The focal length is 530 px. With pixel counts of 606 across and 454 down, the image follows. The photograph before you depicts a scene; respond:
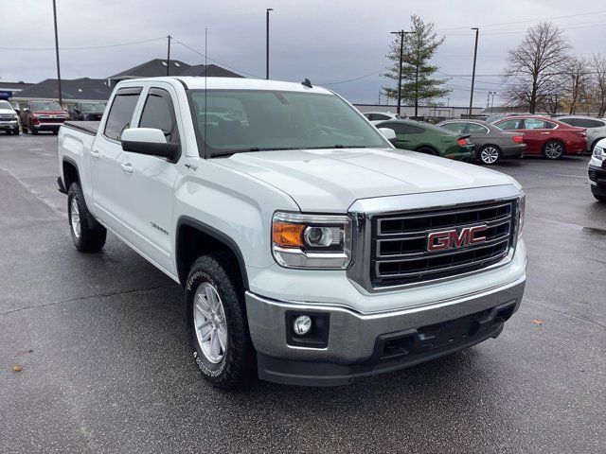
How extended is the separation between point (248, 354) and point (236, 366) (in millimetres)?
111

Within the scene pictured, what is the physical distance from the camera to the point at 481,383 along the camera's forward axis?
3438 millimetres

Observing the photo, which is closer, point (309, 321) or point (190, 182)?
point (309, 321)

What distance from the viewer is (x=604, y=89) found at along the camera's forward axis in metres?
55.6

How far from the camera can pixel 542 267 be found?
6.07 m

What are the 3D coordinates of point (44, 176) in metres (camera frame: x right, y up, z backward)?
(-6.31, 1.24, -13.00)

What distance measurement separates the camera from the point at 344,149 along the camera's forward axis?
3.99 meters

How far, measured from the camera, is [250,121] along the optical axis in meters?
3.98

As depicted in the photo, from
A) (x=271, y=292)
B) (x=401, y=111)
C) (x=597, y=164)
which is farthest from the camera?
(x=401, y=111)

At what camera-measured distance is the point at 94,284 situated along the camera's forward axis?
5191 mm

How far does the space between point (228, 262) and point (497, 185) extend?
1.64 metres

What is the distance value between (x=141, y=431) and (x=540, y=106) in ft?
193

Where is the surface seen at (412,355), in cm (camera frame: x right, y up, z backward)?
(58, -68, -281)

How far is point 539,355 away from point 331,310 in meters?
2.10

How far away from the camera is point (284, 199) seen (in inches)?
103

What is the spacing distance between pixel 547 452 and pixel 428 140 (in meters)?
13.1

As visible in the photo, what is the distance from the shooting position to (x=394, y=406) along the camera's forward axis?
316cm

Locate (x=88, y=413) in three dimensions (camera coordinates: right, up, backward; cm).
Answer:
(-121, -106, -301)

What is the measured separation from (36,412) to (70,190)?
3.83 m

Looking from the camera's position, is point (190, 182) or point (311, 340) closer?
point (311, 340)

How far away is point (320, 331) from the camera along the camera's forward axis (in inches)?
103

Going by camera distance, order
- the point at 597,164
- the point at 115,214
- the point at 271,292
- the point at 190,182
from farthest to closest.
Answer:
the point at 597,164
the point at 115,214
the point at 190,182
the point at 271,292

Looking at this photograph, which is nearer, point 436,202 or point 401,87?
point 436,202
